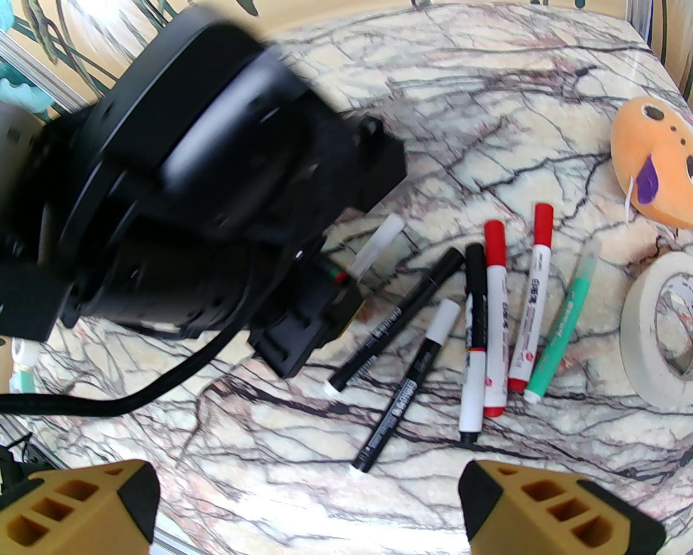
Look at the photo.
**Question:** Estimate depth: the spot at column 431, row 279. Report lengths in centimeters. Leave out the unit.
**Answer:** 25.8

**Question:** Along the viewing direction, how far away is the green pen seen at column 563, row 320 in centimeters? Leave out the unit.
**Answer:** 20.9

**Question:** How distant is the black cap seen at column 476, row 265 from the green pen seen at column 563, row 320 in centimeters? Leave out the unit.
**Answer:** 8.0

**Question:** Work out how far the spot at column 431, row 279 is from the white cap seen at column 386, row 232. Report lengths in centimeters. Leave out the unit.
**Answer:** 5.3

